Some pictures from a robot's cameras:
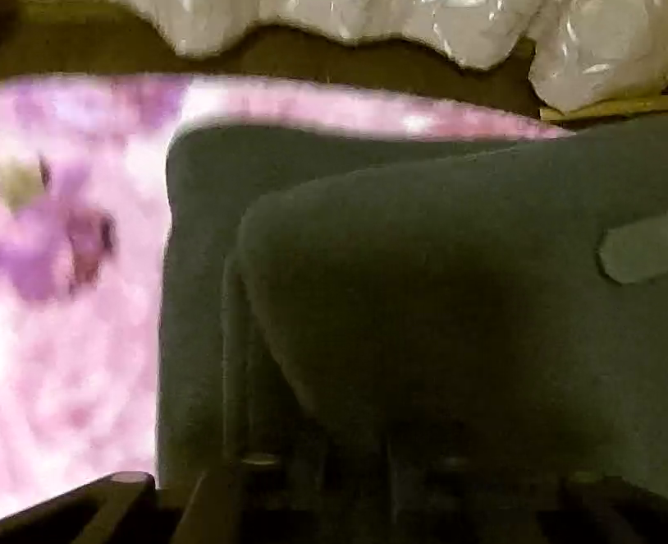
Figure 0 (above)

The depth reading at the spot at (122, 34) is 0.928 metres.
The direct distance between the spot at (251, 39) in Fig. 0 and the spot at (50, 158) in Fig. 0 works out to 0.802 metres.
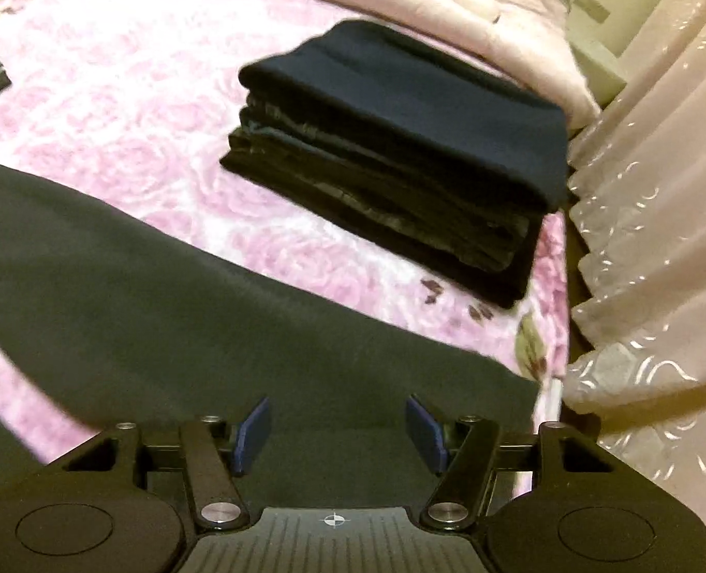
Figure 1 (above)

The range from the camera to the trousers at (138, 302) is 0.289 metres.
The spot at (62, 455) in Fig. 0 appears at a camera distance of 0.204 metres.
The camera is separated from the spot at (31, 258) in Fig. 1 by 0.279 metres.
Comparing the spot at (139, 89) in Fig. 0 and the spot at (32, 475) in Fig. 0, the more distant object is the spot at (139, 89) in Fig. 0.
